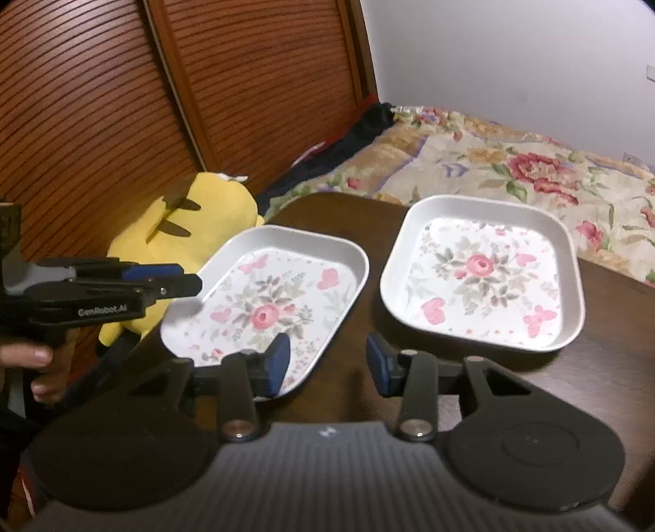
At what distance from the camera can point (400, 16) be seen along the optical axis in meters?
1.39

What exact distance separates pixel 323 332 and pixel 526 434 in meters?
0.18

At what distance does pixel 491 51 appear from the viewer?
48.57 inches

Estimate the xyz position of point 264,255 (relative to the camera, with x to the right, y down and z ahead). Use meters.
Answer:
(-0.064, -0.013, 0.291)

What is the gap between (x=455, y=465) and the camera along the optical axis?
4.3 centimetres

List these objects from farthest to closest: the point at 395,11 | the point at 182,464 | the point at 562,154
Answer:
1. the point at 395,11
2. the point at 562,154
3. the point at 182,464

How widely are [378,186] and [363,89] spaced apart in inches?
21.69

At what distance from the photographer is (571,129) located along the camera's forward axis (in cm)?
120.8

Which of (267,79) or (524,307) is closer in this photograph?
(524,307)

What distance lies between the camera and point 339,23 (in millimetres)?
847

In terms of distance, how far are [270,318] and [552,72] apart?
6.266 feet

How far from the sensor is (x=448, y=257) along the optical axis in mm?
240

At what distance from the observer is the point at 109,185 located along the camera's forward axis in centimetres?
53.7

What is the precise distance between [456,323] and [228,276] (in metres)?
0.21

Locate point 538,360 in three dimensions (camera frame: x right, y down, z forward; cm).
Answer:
(13.8, 6.1, 15.9)

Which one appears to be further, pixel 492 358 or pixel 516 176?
pixel 516 176

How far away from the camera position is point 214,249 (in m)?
0.59

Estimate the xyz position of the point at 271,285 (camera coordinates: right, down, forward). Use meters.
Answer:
(-0.051, 0.015, 0.260)

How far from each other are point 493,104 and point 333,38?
1.18 metres

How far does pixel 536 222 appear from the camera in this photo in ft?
0.75

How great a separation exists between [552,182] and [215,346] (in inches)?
38.39

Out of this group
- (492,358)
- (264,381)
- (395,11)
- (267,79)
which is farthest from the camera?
(395,11)
